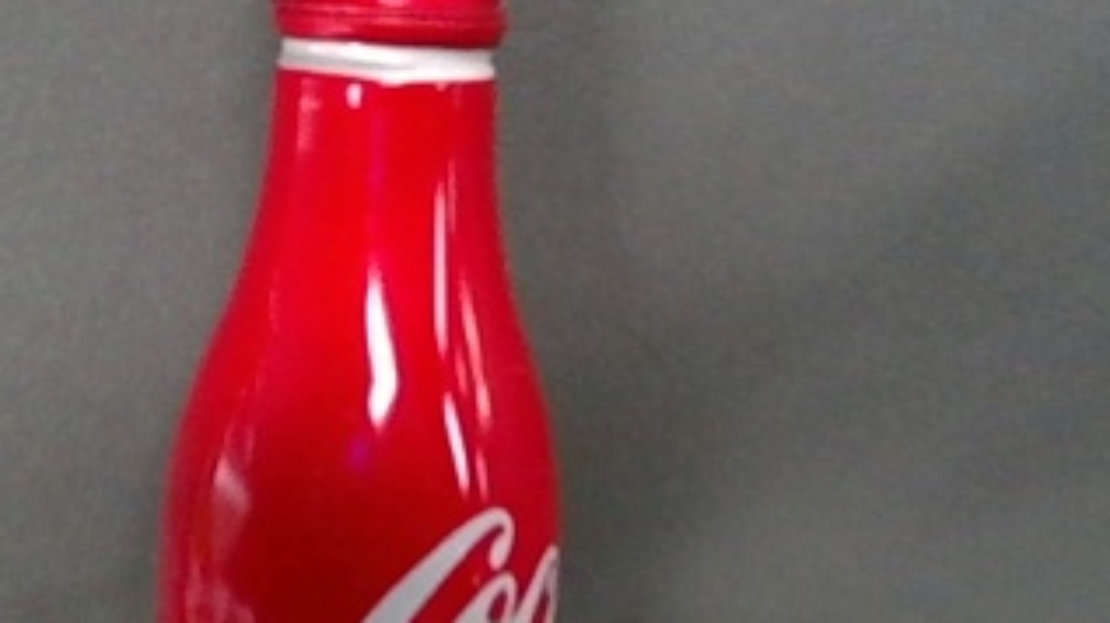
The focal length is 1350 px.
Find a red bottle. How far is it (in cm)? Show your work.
Pixel: (362, 530)
Edges: (174, 480), (556, 490)
Apparent size = √((556 - 174)² + (490 - 480)²) = 382 px
Real size ≈ 4.4 cm
Distance = focal length × real size / apparent size = 1350 × 4.4 / 382 = 15.5 cm
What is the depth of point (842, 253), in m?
0.19
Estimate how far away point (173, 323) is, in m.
0.19
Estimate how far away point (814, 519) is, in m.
0.20
